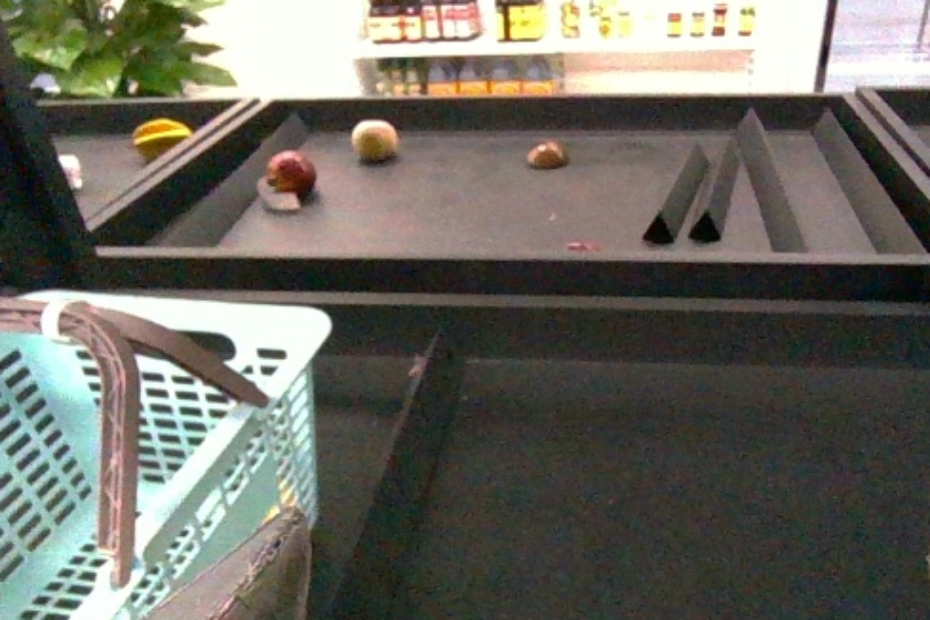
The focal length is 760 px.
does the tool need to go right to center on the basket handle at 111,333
No

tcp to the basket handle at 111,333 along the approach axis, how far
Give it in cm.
25.9 centimeters

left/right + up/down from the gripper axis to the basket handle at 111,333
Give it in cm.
23.3 centimeters left, 10.3 centimeters down

